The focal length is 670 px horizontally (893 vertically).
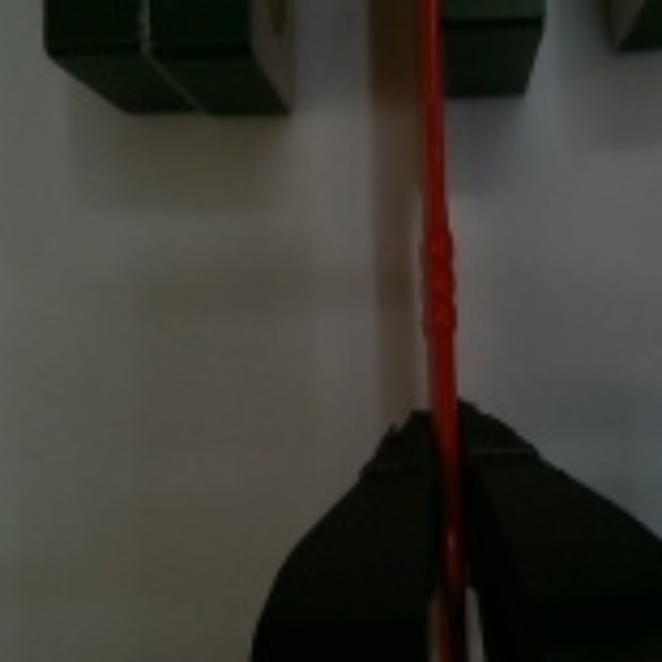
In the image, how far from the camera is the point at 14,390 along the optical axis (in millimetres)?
181

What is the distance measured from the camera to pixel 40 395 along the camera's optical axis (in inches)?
7.08

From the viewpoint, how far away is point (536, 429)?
0.518 ft

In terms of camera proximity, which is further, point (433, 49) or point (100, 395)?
point (100, 395)

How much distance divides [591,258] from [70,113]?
0.134 metres

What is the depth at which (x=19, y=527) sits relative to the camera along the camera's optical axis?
0.180 metres

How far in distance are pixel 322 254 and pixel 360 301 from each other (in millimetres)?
13

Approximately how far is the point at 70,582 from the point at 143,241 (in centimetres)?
6.8

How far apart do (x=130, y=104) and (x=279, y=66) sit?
3.8 centimetres

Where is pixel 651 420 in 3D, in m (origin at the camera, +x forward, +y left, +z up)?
(0.153, -0.078, -0.016)

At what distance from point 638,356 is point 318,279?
80 millimetres

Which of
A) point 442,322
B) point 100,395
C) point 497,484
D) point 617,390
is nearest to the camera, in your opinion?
point 497,484

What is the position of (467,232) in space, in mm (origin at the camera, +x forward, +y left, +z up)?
(162, -34, 18)

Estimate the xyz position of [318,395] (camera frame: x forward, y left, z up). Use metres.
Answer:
(0.167, 0.003, -0.012)

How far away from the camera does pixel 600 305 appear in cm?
15.6

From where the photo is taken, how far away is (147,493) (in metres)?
0.175

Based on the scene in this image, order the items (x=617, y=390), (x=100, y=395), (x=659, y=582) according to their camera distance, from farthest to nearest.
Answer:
(x=100, y=395)
(x=617, y=390)
(x=659, y=582)

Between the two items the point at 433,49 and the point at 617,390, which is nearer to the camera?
the point at 433,49

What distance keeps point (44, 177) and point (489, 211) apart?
0.370 ft

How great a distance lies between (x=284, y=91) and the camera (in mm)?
158

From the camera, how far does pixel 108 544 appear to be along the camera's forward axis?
0.176m

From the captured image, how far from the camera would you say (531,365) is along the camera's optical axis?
0.520 ft

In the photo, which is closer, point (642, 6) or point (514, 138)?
point (642, 6)
